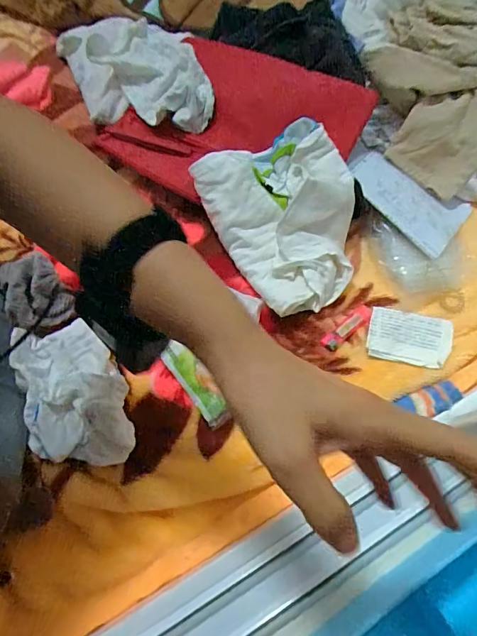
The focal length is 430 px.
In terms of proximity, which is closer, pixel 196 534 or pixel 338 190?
pixel 196 534

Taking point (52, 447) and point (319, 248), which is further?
point (319, 248)

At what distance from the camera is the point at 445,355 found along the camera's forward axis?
54.5 cm

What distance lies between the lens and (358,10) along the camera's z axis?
2.259 ft

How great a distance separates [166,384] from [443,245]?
0.429 meters

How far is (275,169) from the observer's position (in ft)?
1.913

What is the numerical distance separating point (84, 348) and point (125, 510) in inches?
7.41

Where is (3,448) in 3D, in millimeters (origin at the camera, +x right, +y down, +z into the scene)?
(-260, 144, 475)

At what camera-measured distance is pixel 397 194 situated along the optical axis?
60.4 centimetres

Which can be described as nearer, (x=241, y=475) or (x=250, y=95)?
(x=241, y=475)

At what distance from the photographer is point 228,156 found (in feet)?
1.884

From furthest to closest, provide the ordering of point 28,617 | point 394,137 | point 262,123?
point 262,123, point 394,137, point 28,617

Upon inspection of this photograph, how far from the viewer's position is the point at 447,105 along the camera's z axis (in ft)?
1.985

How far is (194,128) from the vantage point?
0.630 m

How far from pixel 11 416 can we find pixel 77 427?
2.79 inches

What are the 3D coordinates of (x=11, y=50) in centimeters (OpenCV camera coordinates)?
(-38.6, -45.5, 72.8)

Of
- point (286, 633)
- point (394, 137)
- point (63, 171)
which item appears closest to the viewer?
point (63, 171)

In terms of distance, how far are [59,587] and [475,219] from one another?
2.355 ft

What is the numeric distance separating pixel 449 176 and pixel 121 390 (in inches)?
21.52

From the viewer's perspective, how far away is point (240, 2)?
2.082 feet

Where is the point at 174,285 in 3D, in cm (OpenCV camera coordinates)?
(-3.5, -1.8, 23.4)

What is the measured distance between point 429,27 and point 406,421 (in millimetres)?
657

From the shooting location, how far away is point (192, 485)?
0.483m
